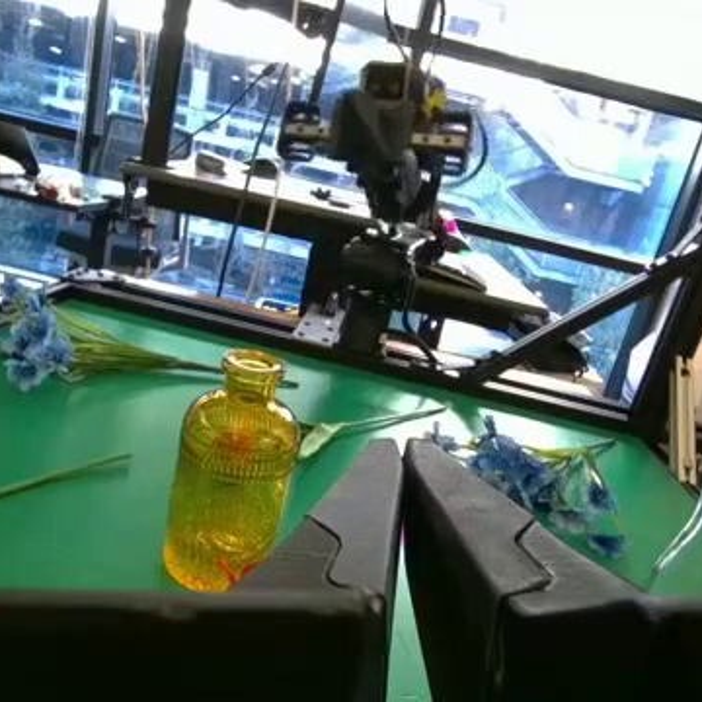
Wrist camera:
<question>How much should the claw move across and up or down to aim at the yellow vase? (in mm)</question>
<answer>left 70, then down 114</answer>
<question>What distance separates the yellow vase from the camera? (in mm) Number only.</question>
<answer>335</answer>
